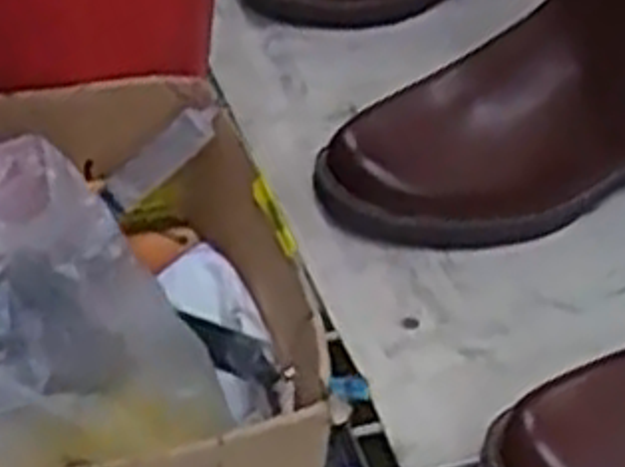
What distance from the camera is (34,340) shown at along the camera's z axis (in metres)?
0.483

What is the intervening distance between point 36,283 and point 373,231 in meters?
0.284

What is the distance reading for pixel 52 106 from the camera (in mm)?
587

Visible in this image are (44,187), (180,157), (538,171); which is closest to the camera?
(44,187)

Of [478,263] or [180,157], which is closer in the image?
[180,157]

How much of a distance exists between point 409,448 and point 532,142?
0.195m

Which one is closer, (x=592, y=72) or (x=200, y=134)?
(x=200, y=134)

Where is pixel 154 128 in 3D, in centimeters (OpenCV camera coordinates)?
(-7.4, -4.9, 61.2)

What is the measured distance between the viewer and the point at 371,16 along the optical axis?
856 millimetres

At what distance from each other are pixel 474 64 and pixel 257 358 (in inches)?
11.12

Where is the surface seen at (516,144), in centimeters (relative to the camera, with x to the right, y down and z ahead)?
(11.2, -5.0, 74.2)

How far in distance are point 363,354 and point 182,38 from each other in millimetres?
185

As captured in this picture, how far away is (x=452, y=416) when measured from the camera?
0.662 metres

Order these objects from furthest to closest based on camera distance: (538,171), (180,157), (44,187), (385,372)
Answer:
1. (538,171)
2. (385,372)
3. (180,157)
4. (44,187)

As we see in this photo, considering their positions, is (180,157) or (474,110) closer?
(180,157)

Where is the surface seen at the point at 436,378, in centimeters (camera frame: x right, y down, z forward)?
(6.2, 7.3, 67.6)

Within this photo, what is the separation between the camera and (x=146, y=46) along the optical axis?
627 millimetres

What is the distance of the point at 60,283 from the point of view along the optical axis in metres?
0.466

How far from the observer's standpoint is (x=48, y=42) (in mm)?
580

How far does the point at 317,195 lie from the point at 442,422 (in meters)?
0.151

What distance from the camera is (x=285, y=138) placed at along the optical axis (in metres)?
0.781

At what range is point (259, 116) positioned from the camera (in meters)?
0.786

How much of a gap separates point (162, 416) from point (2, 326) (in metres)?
0.069
